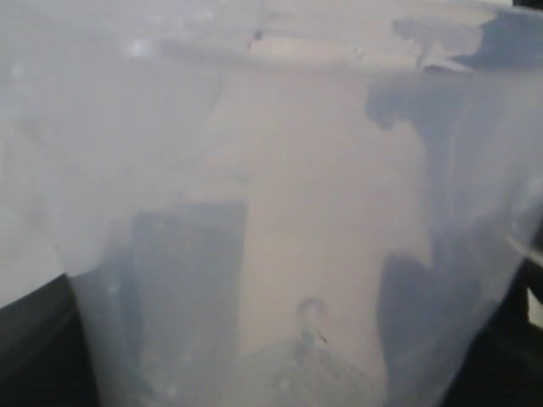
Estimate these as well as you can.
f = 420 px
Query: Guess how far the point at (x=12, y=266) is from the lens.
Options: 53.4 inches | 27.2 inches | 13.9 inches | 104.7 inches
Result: 13.9 inches
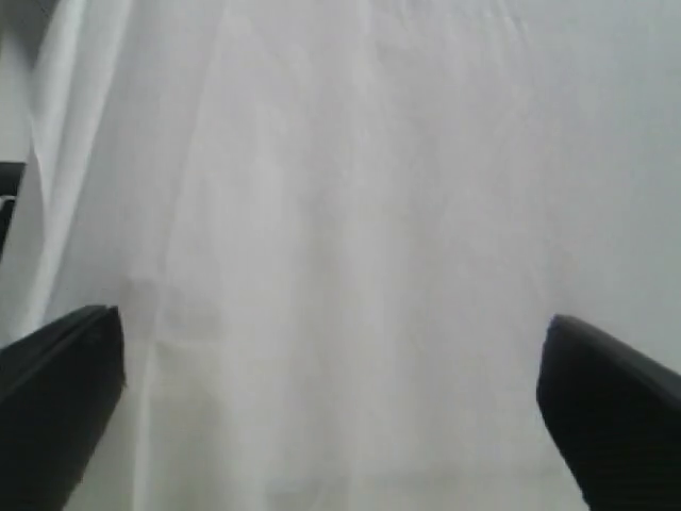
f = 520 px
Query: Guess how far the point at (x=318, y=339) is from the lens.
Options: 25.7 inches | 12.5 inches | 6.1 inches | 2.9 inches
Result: 25.7 inches
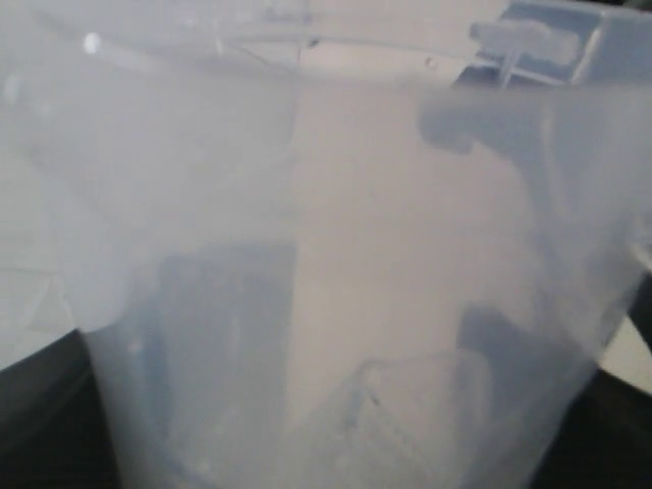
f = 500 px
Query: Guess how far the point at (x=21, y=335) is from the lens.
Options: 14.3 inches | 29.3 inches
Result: 14.3 inches
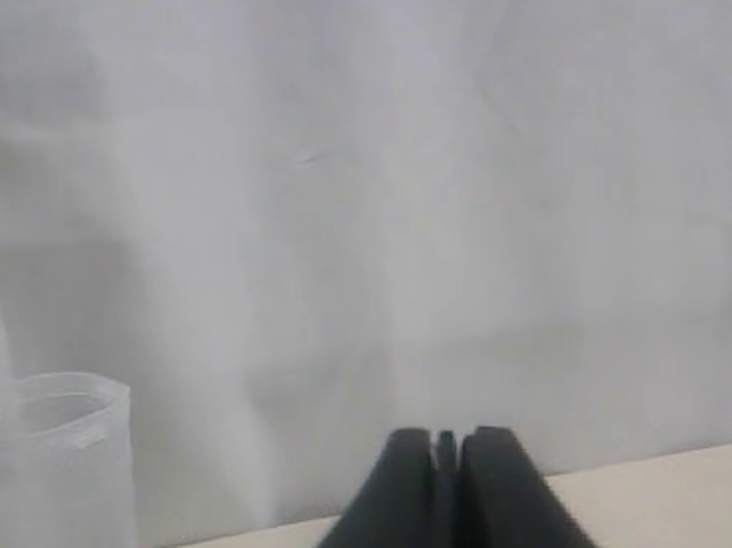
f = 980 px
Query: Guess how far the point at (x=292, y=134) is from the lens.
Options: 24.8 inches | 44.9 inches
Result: 24.8 inches
